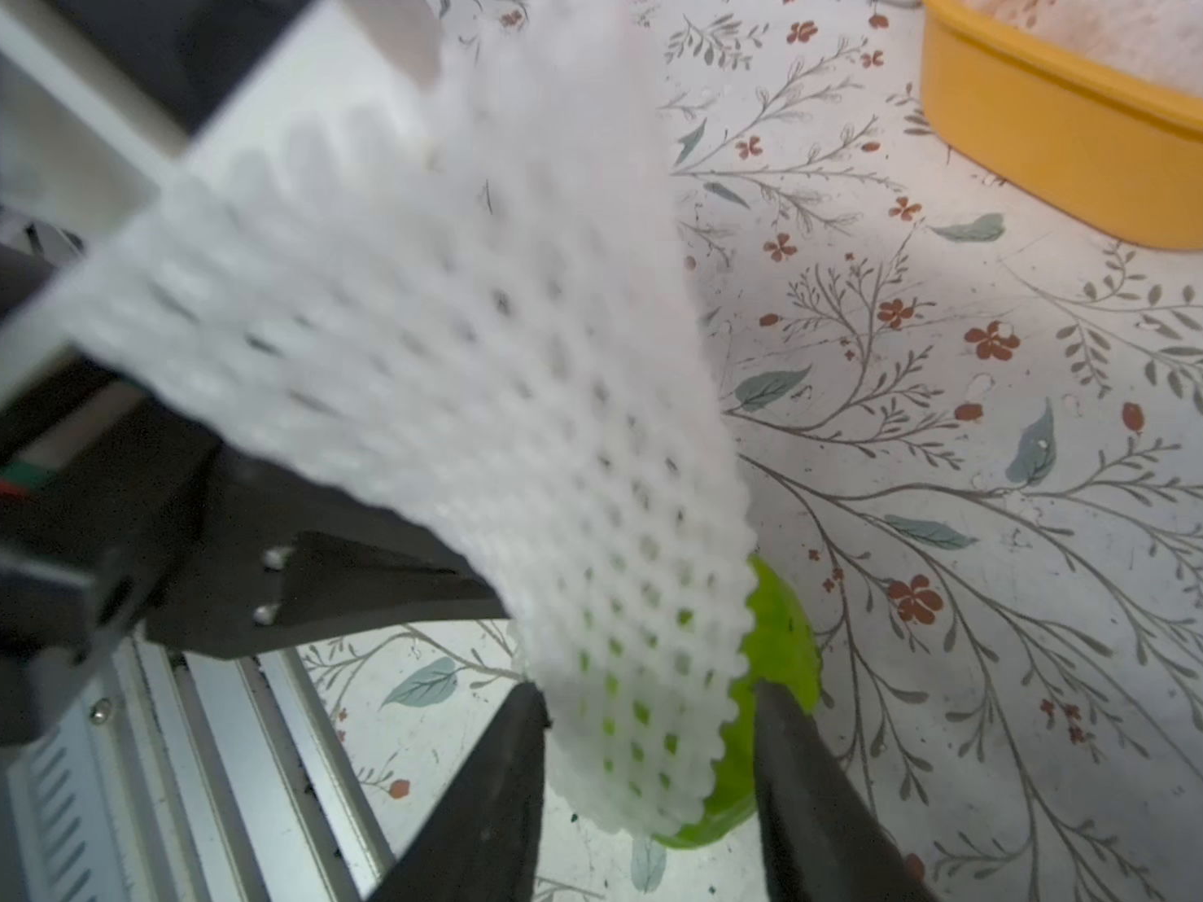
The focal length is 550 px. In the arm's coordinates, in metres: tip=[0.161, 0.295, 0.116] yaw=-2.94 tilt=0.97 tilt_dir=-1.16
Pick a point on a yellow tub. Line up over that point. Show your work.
Yellow tub: at (1173, 170)
Going straight down, the gripper lands at: (741, 715)
Gap right in the picture ≈ 0.153 m
Gap up in the picture ≈ 0.143 m
Picture right, in the arm's axes = (cos(yaw), sin(yaw)) = (cos(-2.94), sin(-2.94)) = (-0.980, -0.200)
Picture up, in the arm's axes = (-sin(yaw), cos(yaw)) = (0.200, -0.980)
Move = gap right × picture right + gap up × picture up = 0.153 × (-0.980, -0.200) + 0.143 × (0.200, -0.980) = (-0.121, -0.171) m
Goal = tip + move = (0.161, 0.295) + (-0.121, -0.171) = (0.040, 0.124) m
Distance to move = √((-0.121)² + (-0.171)²) = 0.209 m
Lined up before the move (within 0.02 m)? 0.209 ≥ 0.02, so no
